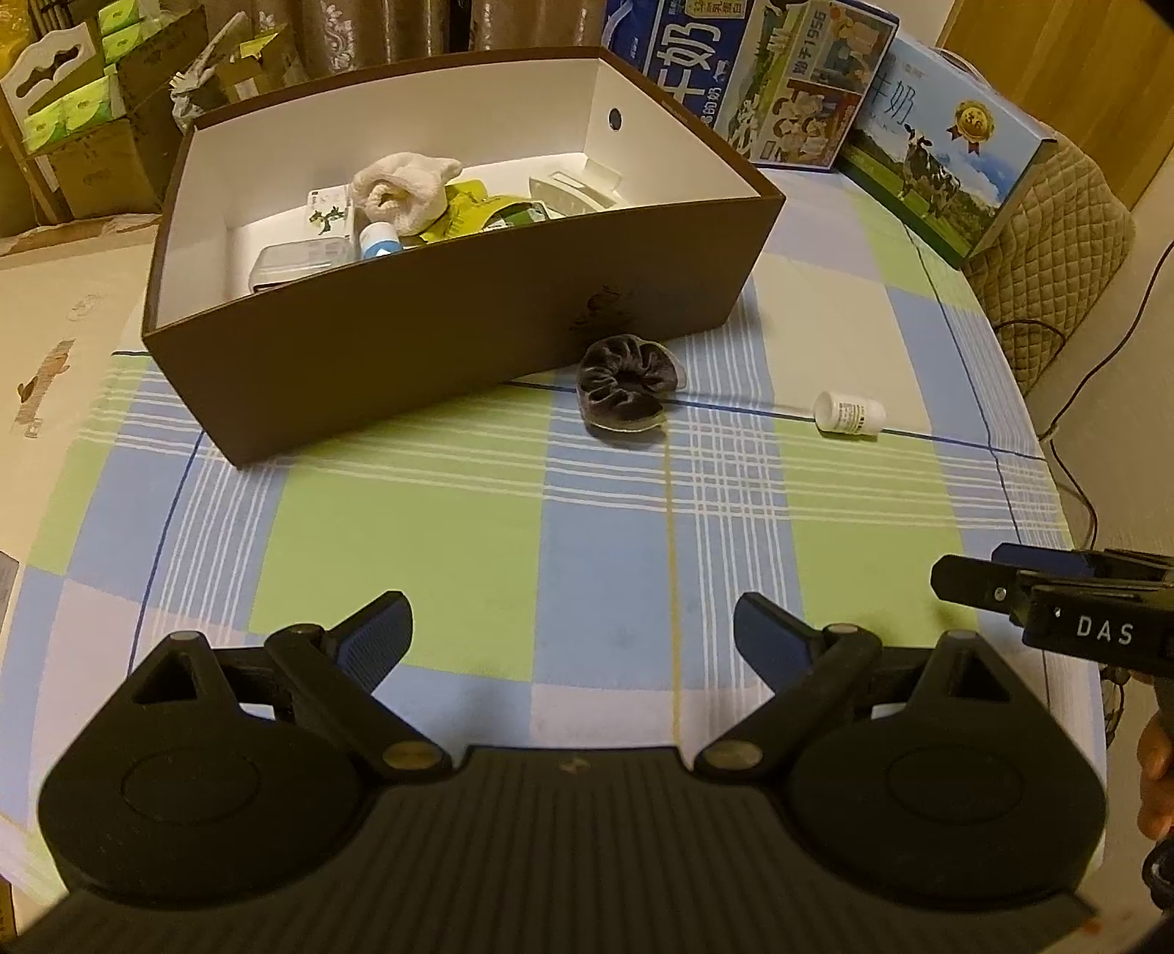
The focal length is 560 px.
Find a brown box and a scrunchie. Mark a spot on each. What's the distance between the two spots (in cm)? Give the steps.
Brown box: pixel (456, 338), depth ~ 25.5 cm
Scrunchie: pixel (626, 390), depth ~ 28.9 cm
Offset across the image ~ 8.5 cm
Depth offset = 28.9 - 25.5 = 3.4 cm
Total distance = sqrt(offset across the image**2 + depth offset**2) = sqrt(8.5**2 + 3.4**2) = 9.2 cm
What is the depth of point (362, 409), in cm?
27.0
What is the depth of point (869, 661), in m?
0.087
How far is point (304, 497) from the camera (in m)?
0.259
